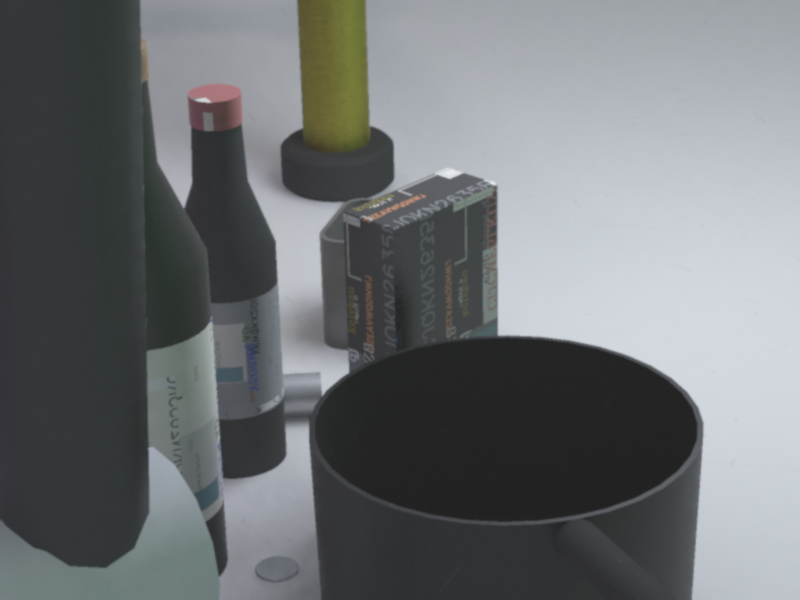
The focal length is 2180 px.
Can you tell how far the surface at (594, 403) is from the camera (cm)?
From where the picture was taken, the surface at (594, 403) is about 119.4 cm away.
In this image, is the surface at (645, 483) over 220 cm away from the camera? (yes/no)
No
In this photo, does the coin @ (277, 569) lie less than 200 cm from the point the shot was taken from? (yes/no)
Yes
ok so the pot @ (506, 465) and the surface at (363, 71), which one is further away from the camera in this shot
Of the pot @ (506, 465) and the surface at (363, 71), the one farther from the camera is the surface at (363, 71).
Is the bottle @ (237, 286) less than 280 cm out from the lens? (yes/no)
Yes
